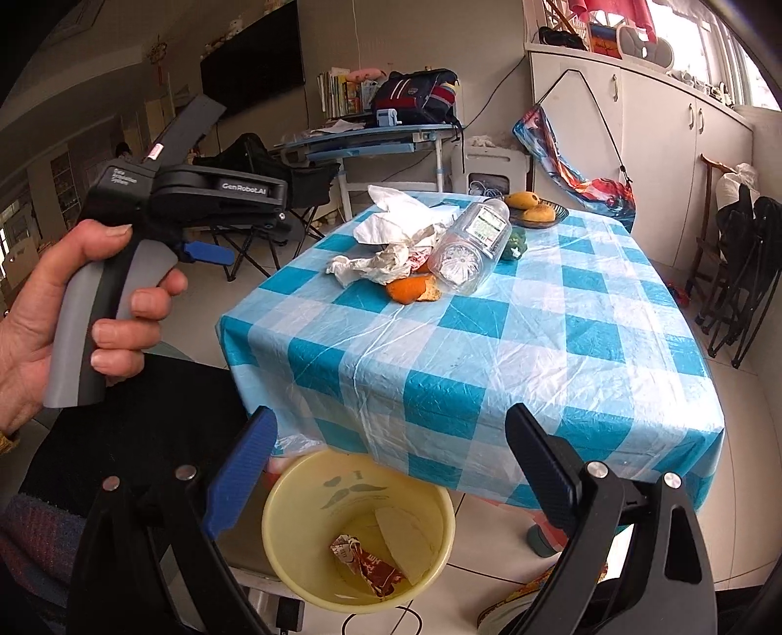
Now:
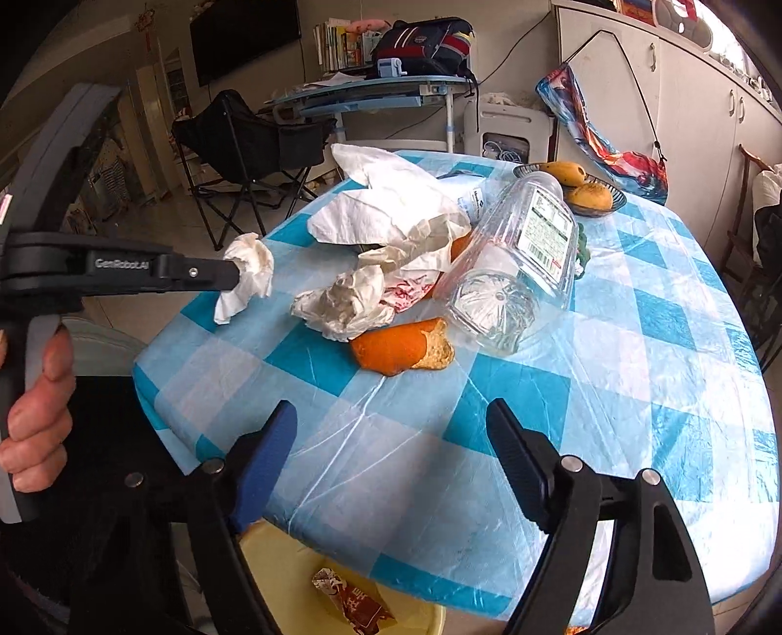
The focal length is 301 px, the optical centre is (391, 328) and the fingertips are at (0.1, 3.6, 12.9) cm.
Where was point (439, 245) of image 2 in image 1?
[430, 236]
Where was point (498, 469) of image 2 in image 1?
[468, 335]
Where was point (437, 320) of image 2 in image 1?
[431, 275]
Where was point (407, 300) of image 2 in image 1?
[417, 263]
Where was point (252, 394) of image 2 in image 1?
[326, 317]
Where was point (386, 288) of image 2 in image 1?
[408, 256]
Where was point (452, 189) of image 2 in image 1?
[438, 213]
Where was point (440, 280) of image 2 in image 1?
[432, 252]
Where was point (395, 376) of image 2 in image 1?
[409, 304]
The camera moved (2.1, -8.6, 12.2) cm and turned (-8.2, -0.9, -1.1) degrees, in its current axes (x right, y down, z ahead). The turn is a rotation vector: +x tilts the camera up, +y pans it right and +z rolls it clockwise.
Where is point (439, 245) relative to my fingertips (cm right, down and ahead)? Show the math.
Same point in image 1: (430, 236)
Lens distortion: too large to triangulate
Depth by eye ≈ 13.9 cm
Right of the camera ≈ 2.3 cm
Down from the camera ≈ -4.0 cm
Offset = (right, down, depth) − fingertips = (2.3, -4.0, 13.9) − (0.1, 3.6, 12.9) = (2.2, -7.6, 1.0) cm
Between the fingers? no
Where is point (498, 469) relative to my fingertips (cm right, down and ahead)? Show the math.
Same point in image 1: (468, 335)
Lens distortion: too large to triangulate
Depth by eye ≈ 11.2 cm
Right of the camera ≈ 4.6 cm
Down from the camera ≈ 6.0 cm
Offset = (right, down, depth) − fingertips = (4.6, 6.0, 11.2) − (0.1, 3.6, 12.9) = (4.5, 2.4, -1.7) cm
Between the fingers? no
